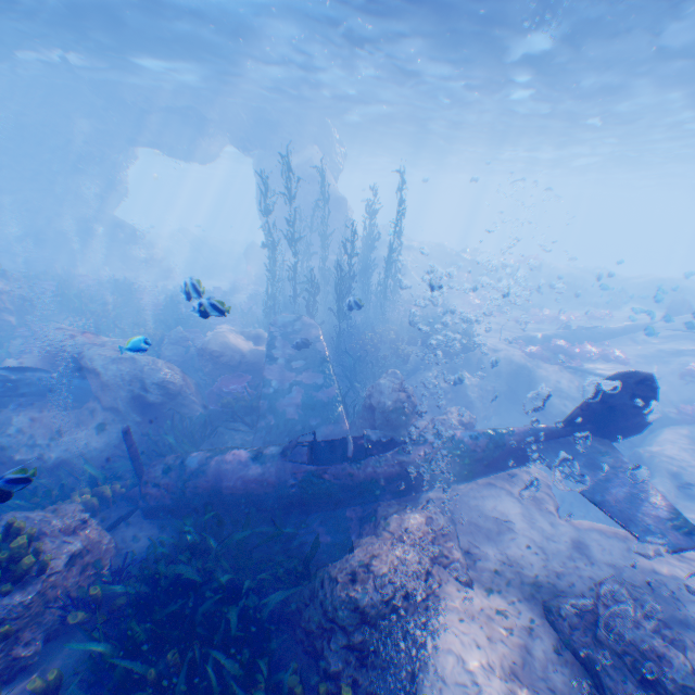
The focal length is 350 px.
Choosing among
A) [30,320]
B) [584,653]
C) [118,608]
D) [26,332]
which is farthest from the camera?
[30,320]

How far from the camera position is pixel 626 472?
245 inches

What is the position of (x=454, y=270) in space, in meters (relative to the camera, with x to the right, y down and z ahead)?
(9.44, -6.75, 30.66)

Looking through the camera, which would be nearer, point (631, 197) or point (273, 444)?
point (273, 444)

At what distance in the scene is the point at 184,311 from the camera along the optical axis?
65.8 ft

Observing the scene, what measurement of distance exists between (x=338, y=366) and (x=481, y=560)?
359 inches

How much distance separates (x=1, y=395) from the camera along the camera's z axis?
947 centimetres

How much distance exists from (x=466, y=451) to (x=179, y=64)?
22.0 metres

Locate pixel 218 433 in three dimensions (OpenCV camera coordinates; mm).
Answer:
(-3796, 2546, 10250)

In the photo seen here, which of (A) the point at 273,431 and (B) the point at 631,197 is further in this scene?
(B) the point at 631,197

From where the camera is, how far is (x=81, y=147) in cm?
2181

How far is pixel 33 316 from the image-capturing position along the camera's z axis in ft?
51.3

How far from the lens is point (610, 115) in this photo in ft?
69.3

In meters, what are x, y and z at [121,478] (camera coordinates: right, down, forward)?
(-5.51, 3.18, 8.45)

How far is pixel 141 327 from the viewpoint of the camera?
17.6 metres

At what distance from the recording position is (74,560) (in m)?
5.55

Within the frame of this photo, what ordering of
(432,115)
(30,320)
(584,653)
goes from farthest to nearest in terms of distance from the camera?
1. (432,115)
2. (30,320)
3. (584,653)

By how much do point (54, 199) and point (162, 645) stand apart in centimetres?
2970

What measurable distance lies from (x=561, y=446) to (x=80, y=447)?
37.4 ft

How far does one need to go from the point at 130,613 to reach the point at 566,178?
201 ft

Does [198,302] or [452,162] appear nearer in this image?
[198,302]

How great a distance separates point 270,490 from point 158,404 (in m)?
5.27

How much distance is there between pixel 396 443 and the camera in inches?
294
